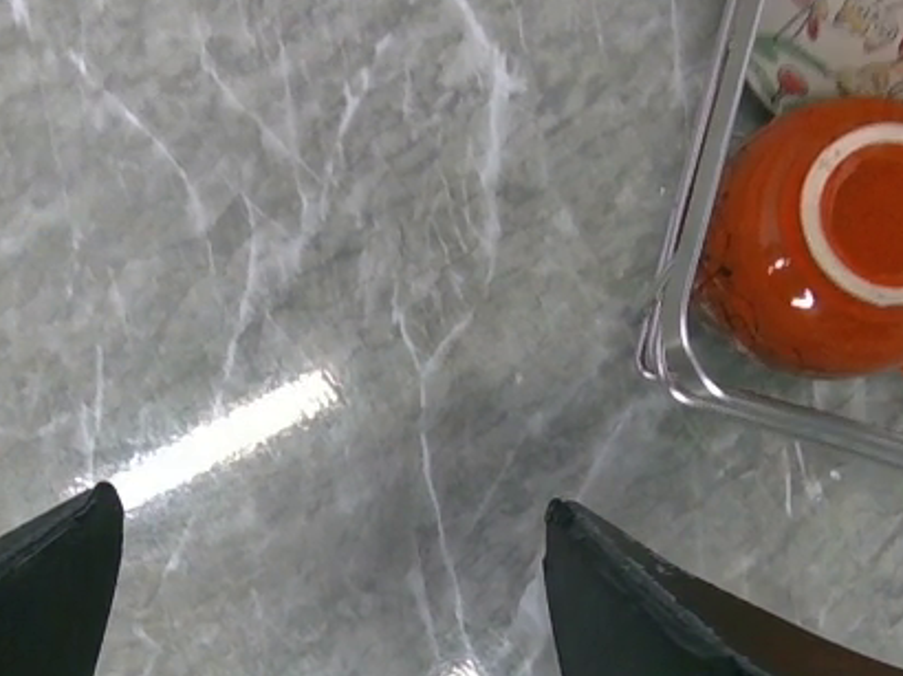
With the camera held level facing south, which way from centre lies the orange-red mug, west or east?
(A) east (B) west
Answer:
B
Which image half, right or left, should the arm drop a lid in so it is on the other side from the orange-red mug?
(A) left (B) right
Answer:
A
